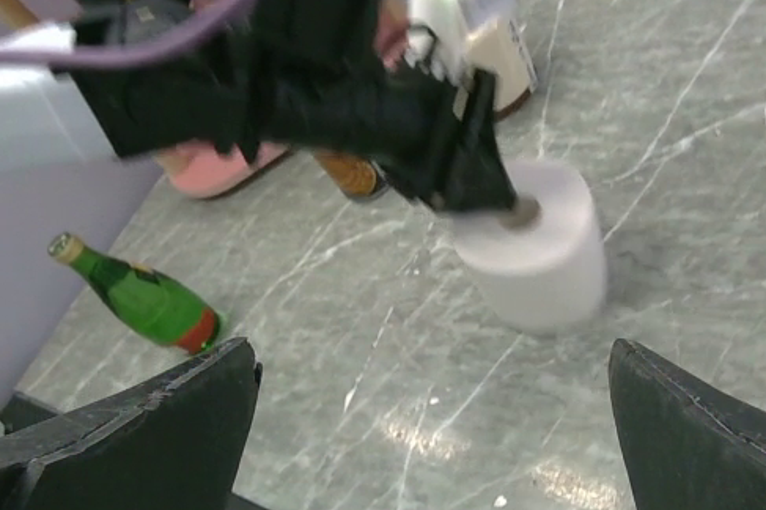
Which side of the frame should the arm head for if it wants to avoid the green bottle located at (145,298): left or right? Right
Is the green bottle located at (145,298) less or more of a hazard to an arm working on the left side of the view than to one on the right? More
